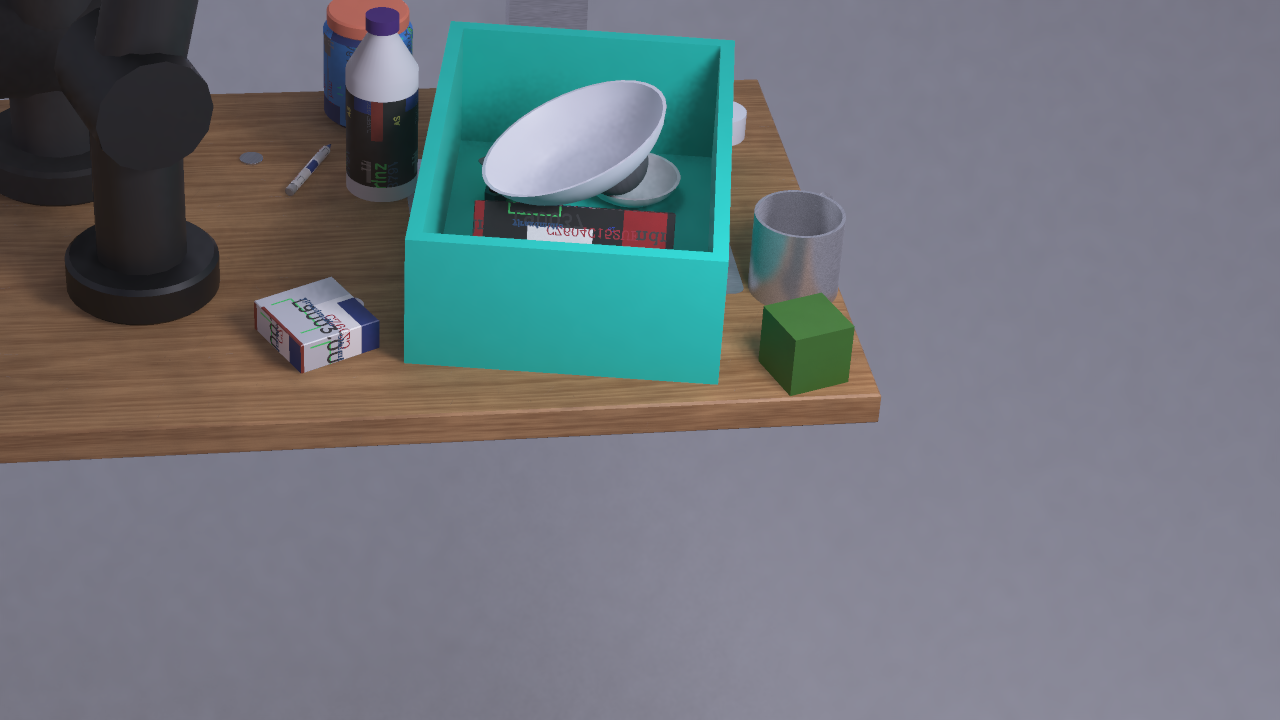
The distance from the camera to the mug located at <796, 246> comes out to 2.38 m.
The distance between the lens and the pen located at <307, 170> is 2.55 m.
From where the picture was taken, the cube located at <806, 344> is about 2.29 m away.
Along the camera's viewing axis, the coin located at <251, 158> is 2.58 m out.
